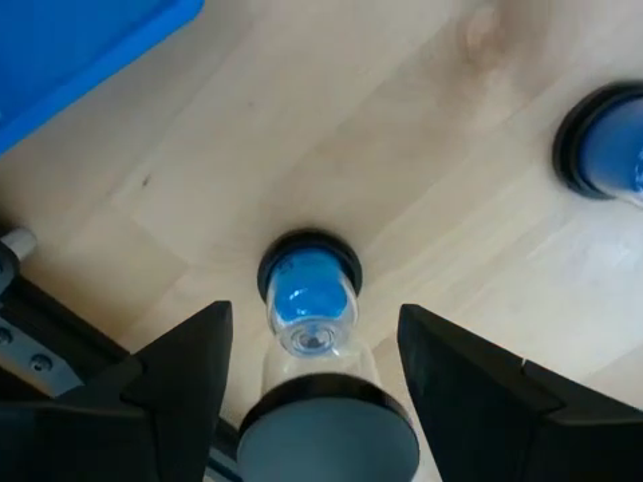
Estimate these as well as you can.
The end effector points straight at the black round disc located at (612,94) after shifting five inches to the right and two inches up.
